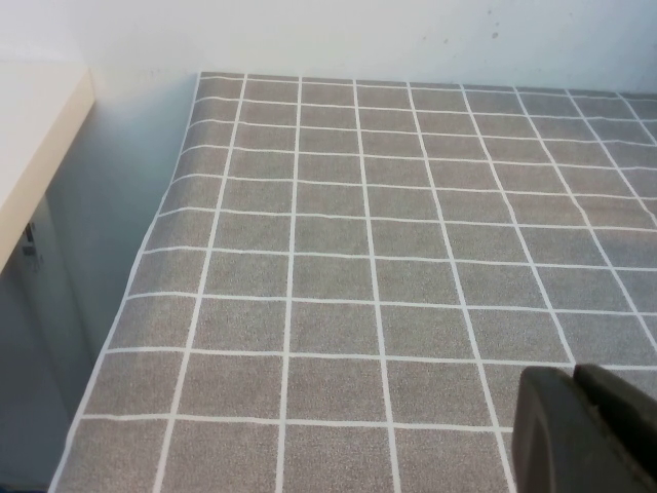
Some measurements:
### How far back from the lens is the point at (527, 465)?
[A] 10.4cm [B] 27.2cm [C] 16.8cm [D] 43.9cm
A

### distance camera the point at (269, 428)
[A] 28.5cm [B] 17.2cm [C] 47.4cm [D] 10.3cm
A

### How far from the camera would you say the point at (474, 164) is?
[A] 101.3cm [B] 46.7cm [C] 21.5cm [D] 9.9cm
B

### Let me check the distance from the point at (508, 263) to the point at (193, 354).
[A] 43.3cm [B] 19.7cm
B

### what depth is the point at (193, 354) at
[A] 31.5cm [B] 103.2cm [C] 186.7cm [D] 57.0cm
A

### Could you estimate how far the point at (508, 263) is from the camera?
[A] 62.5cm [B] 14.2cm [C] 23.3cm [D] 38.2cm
D

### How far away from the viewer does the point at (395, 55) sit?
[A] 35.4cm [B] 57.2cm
B

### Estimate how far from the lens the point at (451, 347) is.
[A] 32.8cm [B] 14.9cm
A

